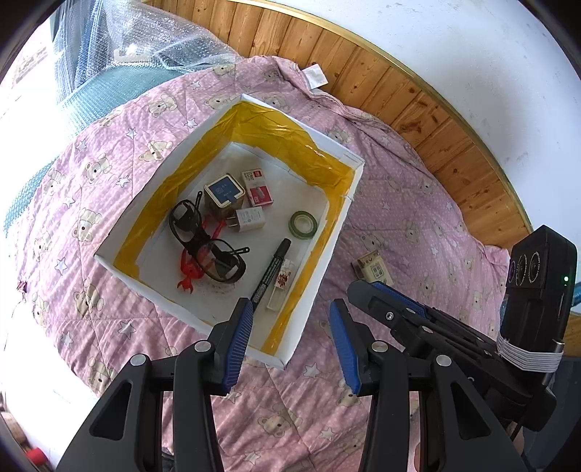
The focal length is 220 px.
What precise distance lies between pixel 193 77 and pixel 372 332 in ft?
2.17

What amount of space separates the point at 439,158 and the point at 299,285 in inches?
20.28

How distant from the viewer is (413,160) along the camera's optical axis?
49.4cm

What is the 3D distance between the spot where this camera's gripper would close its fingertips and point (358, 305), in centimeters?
5.1

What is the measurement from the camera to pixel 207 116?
0.38m

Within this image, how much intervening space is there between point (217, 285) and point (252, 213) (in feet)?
0.40

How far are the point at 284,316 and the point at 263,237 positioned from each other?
12.9 centimetres

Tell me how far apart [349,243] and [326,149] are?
174 mm

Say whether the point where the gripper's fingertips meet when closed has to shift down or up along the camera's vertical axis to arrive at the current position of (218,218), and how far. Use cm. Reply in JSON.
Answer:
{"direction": "up", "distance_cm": 7.6}

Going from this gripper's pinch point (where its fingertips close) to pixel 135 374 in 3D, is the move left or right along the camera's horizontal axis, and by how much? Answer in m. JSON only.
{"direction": "left", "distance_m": 0.055}

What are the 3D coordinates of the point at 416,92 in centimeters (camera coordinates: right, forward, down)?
(29.7, 36.8, -36.2)

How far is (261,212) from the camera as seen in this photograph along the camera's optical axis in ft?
1.12

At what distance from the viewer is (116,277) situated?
257 millimetres

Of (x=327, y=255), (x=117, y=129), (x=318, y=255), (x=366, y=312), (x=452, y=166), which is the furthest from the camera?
(x=452, y=166)

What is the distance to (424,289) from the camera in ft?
1.41

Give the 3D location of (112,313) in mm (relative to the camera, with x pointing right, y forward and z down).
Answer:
(-262, 238, 100)

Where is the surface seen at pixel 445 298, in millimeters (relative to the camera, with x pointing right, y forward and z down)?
(384, 444, 131)

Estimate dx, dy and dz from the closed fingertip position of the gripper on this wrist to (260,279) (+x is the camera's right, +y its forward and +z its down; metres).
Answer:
(-0.044, 0.199, 0.015)

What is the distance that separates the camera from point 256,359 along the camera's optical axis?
18.2 cm

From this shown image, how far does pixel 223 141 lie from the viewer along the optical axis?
34.3 centimetres

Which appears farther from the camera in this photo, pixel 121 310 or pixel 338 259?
pixel 338 259

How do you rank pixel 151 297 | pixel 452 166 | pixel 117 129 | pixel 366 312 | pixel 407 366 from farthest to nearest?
pixel 452 166 → pixel 117 129 → pixel 151 297 → pixel 366 312 → pixel 407 366

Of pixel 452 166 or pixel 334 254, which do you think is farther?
pixel 452 166

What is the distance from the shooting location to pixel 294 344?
0.20 m

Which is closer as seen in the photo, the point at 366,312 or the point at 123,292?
the point at 366,312

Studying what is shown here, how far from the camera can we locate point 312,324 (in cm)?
33.2

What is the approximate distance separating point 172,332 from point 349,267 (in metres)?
0.31
